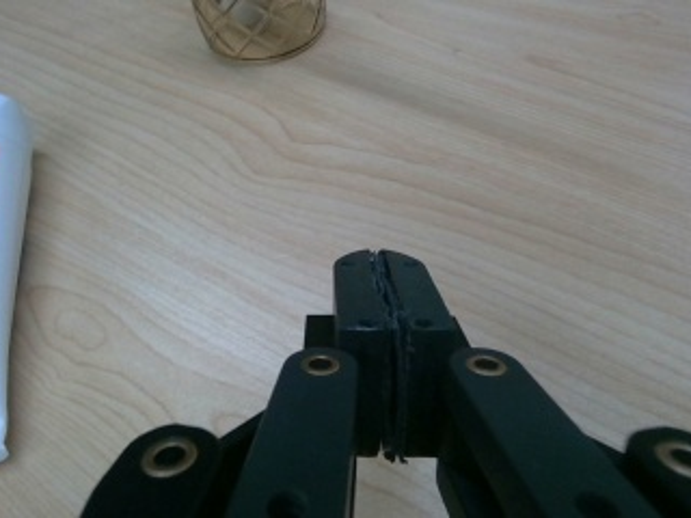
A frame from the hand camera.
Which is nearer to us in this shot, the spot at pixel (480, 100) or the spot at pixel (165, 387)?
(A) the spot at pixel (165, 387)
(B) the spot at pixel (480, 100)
(A) the spot at pixel (165, 387)
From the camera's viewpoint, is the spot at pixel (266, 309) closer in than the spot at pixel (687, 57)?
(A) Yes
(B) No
(A) Yes
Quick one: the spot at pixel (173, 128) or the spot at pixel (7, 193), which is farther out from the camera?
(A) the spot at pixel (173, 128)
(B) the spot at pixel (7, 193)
(A) the spot at pixel (173, 128)
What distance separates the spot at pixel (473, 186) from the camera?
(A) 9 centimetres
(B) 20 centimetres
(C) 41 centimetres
(B) 20 centimetres
